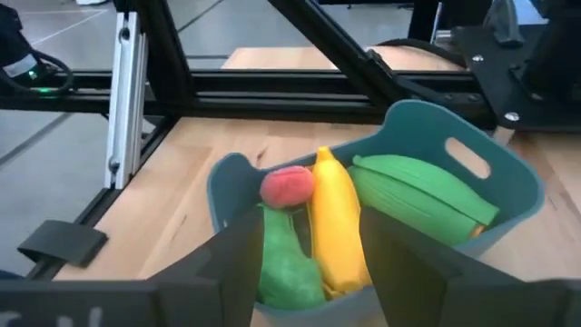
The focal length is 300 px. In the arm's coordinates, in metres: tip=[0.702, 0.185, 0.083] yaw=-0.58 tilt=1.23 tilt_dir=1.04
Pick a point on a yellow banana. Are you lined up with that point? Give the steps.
Yellow banana: pixel (336, 222)
Where the gripper would land if it went straight down: (321, 272)
Error right in the picture: about 0.010 m
Error up in the picture: about 0.027 m
Picture right, in the arm's axes = (cos(yaw), sin(yaw)) = (cos(-0.58), sin(-0.58)) = (0.836, -0.548)
Picture up, in the arm's axes = (-sin(yaw), cos(yaw)) = (0.548, 0.836)
Move = error right * picture right + error up * picture up = 0.010 * (0.836, -0.548) + 0.027 * (0.548, 0.836) = (0.023, 0.017) m
New position = tip + move = (0.702, 0.185) + (0.023, 0.017) = (0.725, 0.202) m
Length of the move = sqrt(0.023^2 + 0.017^2) = 0.029 m
Lined up (within 0.02 m)? 0.029 >= 0.02, so no
